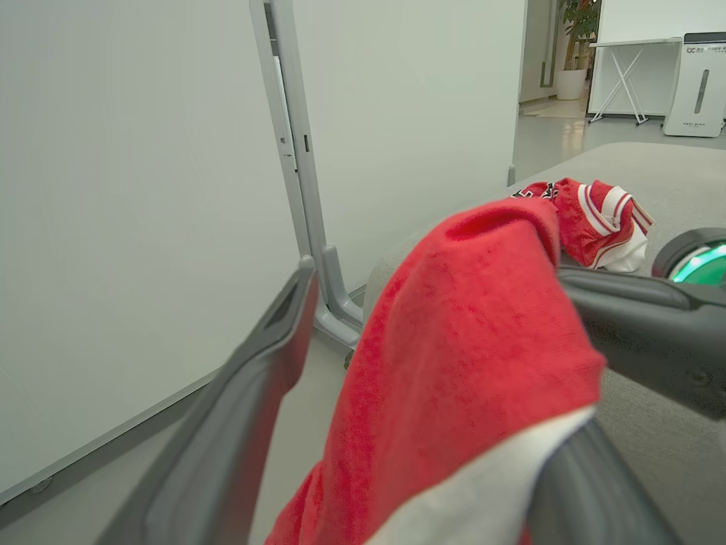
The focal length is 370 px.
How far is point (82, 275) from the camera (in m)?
0.563
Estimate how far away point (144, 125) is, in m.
0.574
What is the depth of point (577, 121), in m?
3.614
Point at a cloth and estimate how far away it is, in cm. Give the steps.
Position in the image: (602, 218)
Edges: (558, 181), (639, 266)
Span in the image = √((639 - 558)² + (266 - 181)²) = 117 px
Actual span ≈ 14.5 cm
Depth = focal length × actual span / span in the image = 370 × 14.5 / 117 = 45.9 cm
